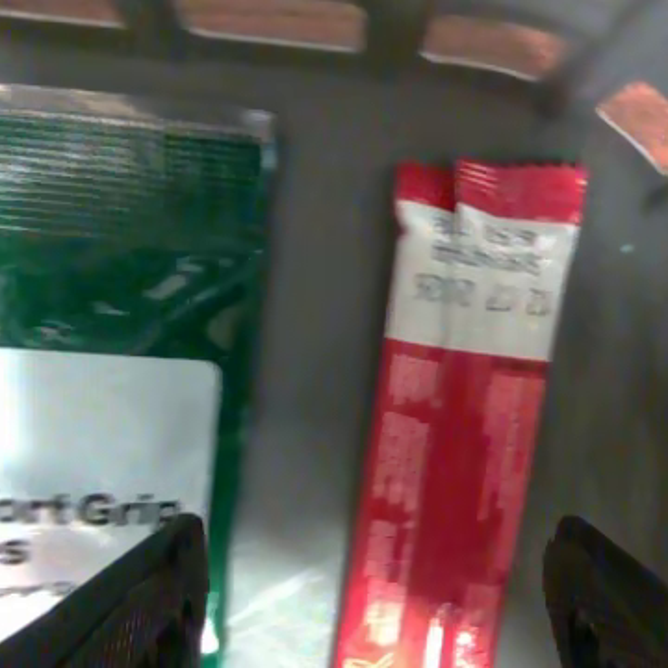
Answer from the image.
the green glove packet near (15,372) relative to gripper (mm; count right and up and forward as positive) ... -60, 21, 18
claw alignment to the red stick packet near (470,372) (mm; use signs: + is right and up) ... 19, 17
